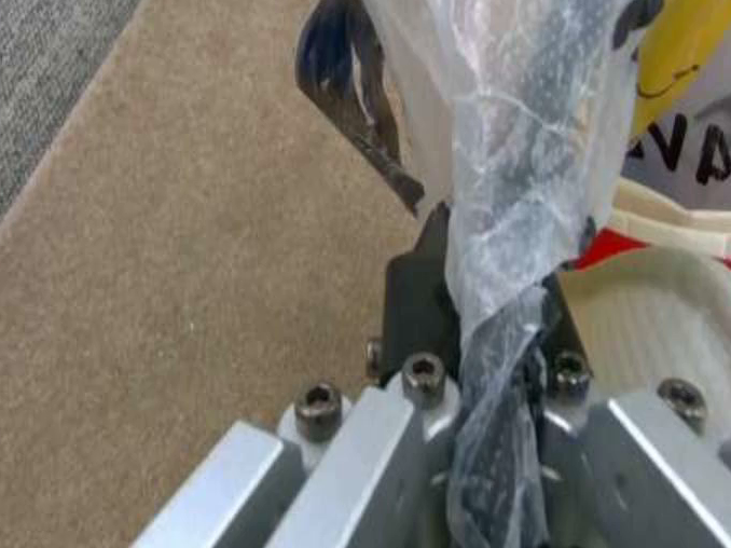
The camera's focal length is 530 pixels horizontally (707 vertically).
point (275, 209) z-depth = 48 centimetres
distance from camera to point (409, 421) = 8 centimetres
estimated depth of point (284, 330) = 44 centimetres
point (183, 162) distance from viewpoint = 47 centimetres
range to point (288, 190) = 49 centimetres
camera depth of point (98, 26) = 50 centimetres
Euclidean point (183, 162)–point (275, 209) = 8 centimetres
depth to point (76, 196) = 43 centimetres
